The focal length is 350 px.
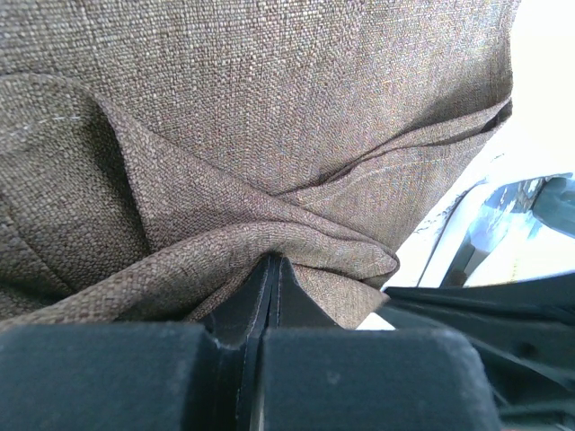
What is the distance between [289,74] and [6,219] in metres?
0.088

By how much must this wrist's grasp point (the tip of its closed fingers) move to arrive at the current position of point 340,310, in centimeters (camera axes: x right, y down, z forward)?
(3.2, 2.6, 2.7)

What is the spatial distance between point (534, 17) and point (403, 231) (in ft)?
0.548

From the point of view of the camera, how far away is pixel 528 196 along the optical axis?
0.467m

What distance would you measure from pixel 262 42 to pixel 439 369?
0.101 metres

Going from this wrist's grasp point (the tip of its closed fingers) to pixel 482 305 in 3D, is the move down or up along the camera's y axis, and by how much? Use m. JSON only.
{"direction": "down", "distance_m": 0.023}

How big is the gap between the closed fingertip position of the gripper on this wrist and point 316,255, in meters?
0.020

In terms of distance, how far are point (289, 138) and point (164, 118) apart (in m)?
0.049

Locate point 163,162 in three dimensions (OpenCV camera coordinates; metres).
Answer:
(-0.035, -0.016, 0.096)

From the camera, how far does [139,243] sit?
3.98 inches

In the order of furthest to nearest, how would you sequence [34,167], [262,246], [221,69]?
[262,246], [221,69], [34,167]

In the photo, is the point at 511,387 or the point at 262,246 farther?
the point at 511,387

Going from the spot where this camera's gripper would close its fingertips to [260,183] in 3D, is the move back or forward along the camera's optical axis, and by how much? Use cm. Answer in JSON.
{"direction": "back", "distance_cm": 1.8}

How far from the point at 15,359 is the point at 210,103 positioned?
0.278 feet

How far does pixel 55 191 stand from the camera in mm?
82

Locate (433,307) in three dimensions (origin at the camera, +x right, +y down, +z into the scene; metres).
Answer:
(0.076, 0.046, 0.185)

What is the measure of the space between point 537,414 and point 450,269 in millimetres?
222

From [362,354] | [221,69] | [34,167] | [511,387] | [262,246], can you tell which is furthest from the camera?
[511,387]

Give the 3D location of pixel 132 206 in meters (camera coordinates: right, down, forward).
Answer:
(-0.043, -0.004, 0.096)

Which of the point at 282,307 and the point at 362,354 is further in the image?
the point at 282,307

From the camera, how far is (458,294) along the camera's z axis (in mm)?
181

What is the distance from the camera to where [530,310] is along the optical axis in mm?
155

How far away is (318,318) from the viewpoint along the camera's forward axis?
8.2 centimetres

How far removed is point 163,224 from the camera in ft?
0.333

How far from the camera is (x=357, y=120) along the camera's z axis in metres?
0.153

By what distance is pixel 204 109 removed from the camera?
4.00 inches

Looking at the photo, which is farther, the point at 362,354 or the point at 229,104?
the point at 229,104
